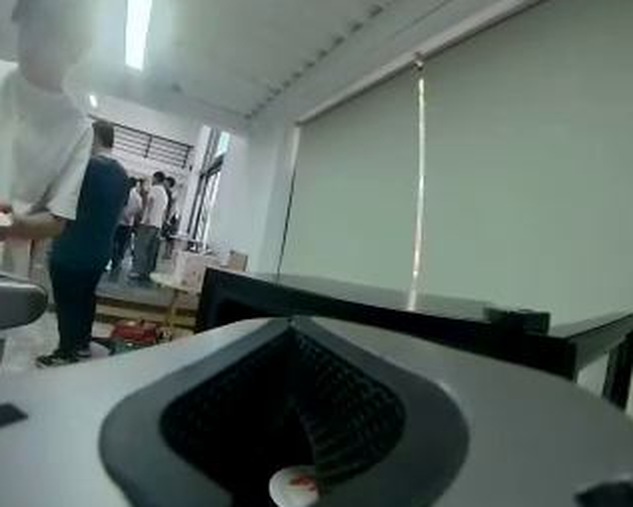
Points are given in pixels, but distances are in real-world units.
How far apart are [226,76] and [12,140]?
2.965m

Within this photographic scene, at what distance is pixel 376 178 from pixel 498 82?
3.425 feet

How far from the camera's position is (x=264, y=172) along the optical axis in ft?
11.028

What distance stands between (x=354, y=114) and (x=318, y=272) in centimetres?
140.4

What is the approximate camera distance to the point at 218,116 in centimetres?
371.9

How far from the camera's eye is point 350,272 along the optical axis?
7.489 ft

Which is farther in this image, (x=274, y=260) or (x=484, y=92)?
(x=274, y=260)

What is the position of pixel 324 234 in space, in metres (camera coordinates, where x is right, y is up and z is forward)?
(0.069, 0.158, 2.588)

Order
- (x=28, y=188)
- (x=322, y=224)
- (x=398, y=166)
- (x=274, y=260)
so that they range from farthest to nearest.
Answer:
(x=274, y=260) → (x=322, y=224) → (x=398, y=166) → (x=28, y=188)

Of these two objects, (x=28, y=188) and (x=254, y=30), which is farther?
(x=254, y=30)

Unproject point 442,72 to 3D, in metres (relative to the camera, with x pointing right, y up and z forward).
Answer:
(0.873, 1.153, 1.694)

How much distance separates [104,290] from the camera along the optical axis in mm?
3012

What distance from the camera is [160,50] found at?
7.886 ft

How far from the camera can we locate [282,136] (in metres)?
3.157

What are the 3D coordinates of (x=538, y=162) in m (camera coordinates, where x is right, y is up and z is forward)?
(1.084, 0.378, 1.252)

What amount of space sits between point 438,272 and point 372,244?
55.1cm

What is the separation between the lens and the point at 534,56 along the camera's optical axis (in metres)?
1.198

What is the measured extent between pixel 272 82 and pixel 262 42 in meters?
0.689

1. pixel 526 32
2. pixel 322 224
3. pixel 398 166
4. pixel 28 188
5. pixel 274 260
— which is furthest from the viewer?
pixel 274 260

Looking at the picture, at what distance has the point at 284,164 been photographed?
124.94 inches

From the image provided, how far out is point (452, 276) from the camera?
1623 mm

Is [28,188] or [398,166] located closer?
[28,188]

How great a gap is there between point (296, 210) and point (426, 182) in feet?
4.978
